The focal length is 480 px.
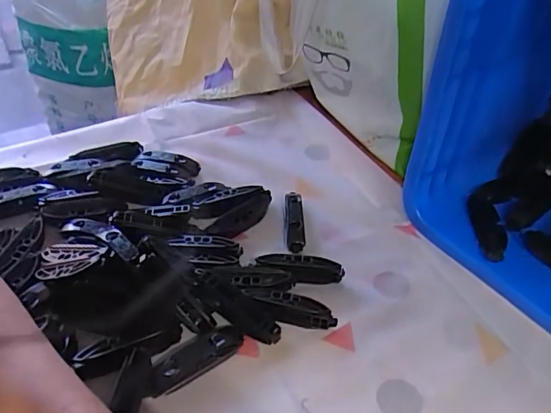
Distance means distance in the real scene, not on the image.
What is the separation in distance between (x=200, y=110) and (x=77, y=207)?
0.22m

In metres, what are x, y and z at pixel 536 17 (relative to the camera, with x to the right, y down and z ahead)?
(0.217, -0.158, 0.400)

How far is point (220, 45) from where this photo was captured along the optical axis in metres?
0.71

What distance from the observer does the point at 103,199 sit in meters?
0.47

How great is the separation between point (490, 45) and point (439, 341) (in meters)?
0.24

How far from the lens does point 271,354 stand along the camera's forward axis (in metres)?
0.37

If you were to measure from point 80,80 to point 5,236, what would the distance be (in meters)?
0.63

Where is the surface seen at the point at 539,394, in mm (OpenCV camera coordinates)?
(190, 136, 345)

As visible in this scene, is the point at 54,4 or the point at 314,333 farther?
the point at 54,4

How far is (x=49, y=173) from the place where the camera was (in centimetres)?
49.9

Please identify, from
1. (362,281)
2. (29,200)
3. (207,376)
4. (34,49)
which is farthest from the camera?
(34,49)

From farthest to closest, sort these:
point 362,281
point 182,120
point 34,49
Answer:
1. point 34,49
2. point 182,120
3. point 362,281

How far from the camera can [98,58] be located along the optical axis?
94.8 cm

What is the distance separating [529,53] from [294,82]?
0.956 ft

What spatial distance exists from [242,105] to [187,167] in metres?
0.15

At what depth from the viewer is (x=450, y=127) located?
1.382ft

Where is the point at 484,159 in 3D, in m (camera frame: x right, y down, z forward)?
(0.208, -0.047, 0.477)

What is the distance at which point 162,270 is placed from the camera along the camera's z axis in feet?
1.23

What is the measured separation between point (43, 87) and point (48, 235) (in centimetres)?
65.5

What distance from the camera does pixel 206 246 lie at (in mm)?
429

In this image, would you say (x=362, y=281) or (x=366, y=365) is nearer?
(x=366, y=365)

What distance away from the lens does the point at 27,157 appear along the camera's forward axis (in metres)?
0.54

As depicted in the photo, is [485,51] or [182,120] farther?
[182,120]
